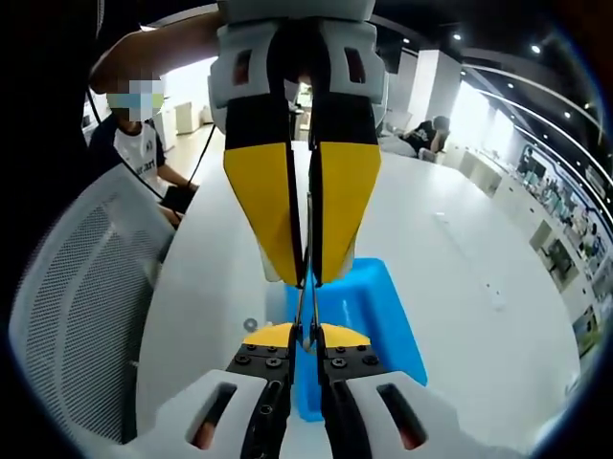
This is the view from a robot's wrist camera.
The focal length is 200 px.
<question>What distance separates the container at 383,315 from the camera? Measure in centimeters.</question>
<answer>21.6 cm.</answer>
<question>Please tell me the depth of point 463,163 as seen from the camera. Measure in centimeters.</question>
<answer>217.0 cm.</answer>
<question>Does the gap between the lens and point 376,320 exceed 13 cm?</question>
<answer>Yes.</answer>
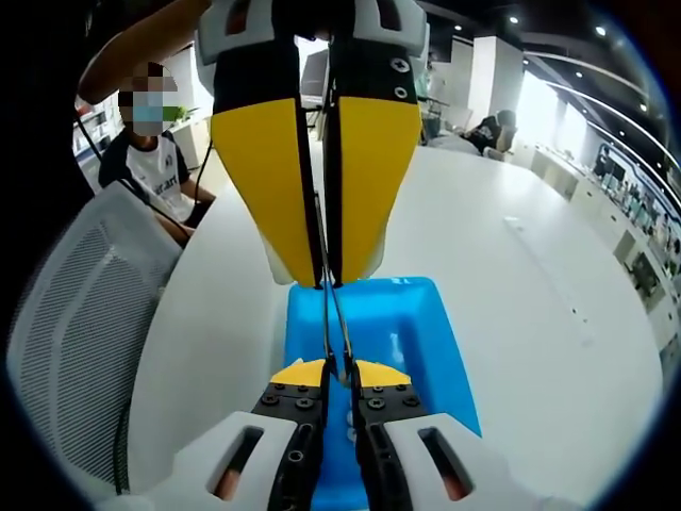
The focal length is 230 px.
<question>What distance separates the blue container at 417,341 from the camera? Measure in centimeters.</question>
<answer>18.8 cm.</answer>
<question>Please tell me the depth of point 262,378 as seen from the camera. Measure in centimeters.</question>
<answer>16.6 cm.</answer>
<question>Does the gap between the lens and point 411,184 exceed 98 cm?</question>
<answer>No.</answer>
